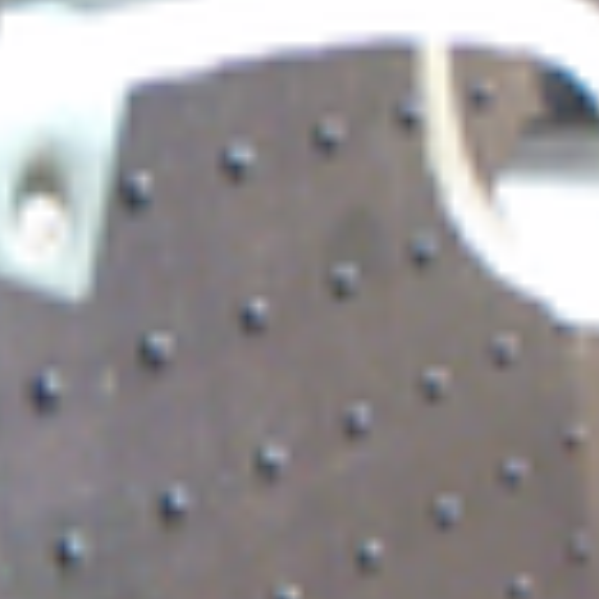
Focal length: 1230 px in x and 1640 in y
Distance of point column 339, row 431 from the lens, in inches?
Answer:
about 11.2 inches
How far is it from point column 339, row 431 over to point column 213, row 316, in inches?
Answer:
about 1.6 inches
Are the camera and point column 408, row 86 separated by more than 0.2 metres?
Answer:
yes
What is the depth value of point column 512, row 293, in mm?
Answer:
about 319 millimetres
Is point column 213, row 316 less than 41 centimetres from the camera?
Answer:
yes
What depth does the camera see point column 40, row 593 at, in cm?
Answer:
about 23.8 centimetres
